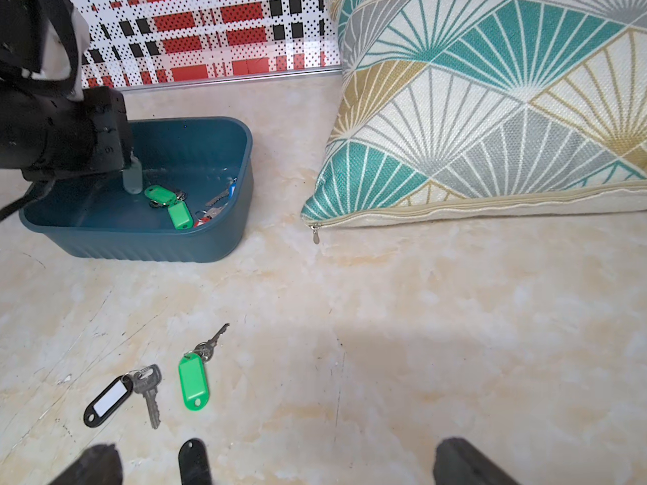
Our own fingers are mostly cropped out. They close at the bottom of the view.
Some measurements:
How far in the gripper's pointing direction does the green-tagged key at pixel [195, 388] lie beyond the fingertips (cm)? Round it. Write numbers in words.
sixteen centimetres

How far left or right of the fingertips is the green-tagged key at pixel [195, 388] (cm)? Round it. Write numbers in words.
left by seven centimetres

